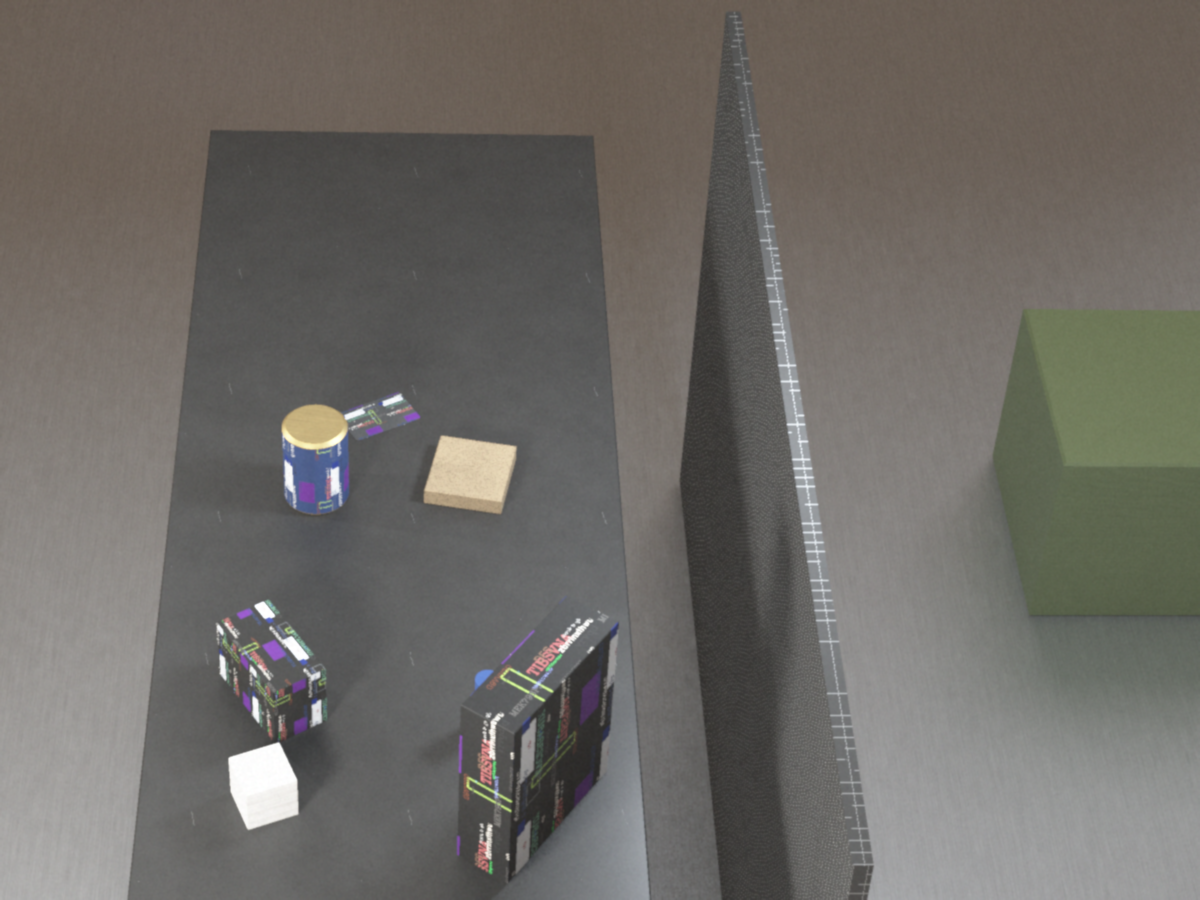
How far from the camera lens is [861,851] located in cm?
240.8

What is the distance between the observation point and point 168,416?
4.062m

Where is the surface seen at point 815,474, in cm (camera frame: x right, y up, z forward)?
(33.5, -3.8, 404.0)

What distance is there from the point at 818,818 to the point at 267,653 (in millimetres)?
596

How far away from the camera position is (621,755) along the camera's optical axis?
273.6 centimetres

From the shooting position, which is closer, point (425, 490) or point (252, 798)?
point (252, 798)

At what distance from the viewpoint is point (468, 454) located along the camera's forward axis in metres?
3.036

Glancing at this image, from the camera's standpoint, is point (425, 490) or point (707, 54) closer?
point (425, 490)

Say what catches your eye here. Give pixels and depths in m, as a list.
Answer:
- card (379,416): 3.106 m

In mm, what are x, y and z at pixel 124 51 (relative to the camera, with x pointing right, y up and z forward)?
(-877, 735, 4789)

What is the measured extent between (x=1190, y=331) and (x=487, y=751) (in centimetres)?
174.8

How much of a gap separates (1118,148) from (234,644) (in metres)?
2.523

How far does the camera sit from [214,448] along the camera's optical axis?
305.1 cm

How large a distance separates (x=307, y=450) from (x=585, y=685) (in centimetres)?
52.2

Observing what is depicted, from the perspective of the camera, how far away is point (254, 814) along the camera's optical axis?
2626 mm

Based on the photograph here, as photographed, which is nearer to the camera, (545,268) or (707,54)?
(545,268)

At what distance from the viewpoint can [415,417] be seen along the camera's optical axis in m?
3.108

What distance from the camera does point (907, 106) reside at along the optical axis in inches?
188.51
